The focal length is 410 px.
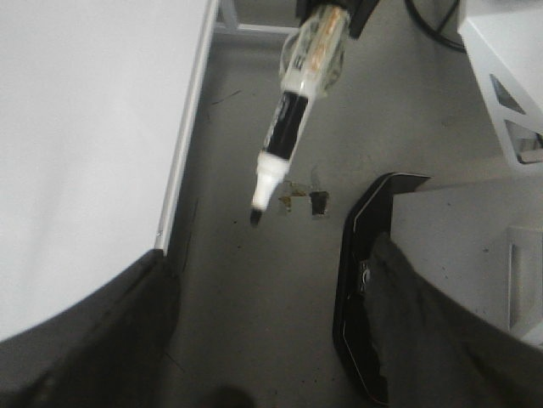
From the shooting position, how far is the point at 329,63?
7.30 inches

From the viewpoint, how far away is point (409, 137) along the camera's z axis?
1.15 m

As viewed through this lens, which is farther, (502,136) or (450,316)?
(502,136)

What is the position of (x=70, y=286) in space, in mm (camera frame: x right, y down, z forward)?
(-177, 89, 369)

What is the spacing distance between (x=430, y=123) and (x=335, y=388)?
2.392 feet

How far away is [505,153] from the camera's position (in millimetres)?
526

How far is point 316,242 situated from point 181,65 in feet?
2.36

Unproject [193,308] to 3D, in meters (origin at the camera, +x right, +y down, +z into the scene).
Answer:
(-0.205, 0.320, 1.081)

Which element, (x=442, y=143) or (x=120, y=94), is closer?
(x=120, y=94)

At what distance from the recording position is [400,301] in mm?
96

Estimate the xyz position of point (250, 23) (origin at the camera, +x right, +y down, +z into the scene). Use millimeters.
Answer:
(-63, -474, 1227)

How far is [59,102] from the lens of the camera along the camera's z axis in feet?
1.19

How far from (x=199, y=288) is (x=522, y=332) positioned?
0.82 meters

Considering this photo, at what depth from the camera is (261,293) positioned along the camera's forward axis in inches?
42.47

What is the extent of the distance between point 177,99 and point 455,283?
0.49 meters

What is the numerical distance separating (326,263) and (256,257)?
18.3cm

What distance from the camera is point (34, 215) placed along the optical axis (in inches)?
13.61

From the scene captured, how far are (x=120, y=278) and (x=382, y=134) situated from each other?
1.12 meters

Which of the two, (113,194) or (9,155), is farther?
(113,194)

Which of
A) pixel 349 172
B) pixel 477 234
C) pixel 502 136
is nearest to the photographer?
pixel 502 136

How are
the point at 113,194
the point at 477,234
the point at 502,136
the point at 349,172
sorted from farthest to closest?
the point at 349,172, the point at 477,234, the point at 502,136, the point at 113,194

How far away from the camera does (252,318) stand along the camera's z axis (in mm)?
1067

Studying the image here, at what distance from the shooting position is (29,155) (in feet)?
1.12
